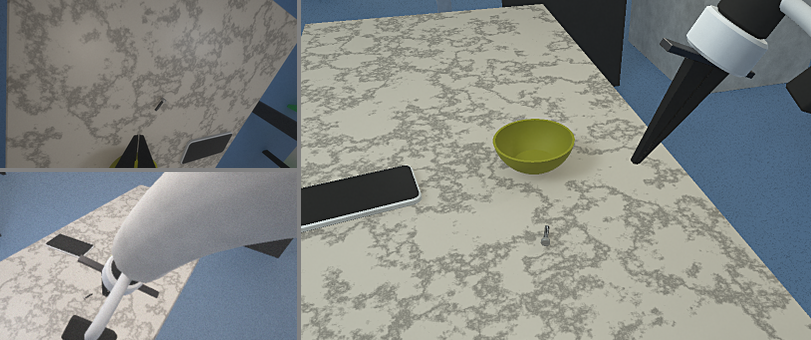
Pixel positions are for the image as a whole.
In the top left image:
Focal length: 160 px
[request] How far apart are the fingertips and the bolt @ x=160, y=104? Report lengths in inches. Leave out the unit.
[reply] 4.7
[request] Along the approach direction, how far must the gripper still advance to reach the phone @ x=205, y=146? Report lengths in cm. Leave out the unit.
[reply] 21.1
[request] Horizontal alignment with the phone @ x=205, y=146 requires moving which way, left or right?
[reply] right
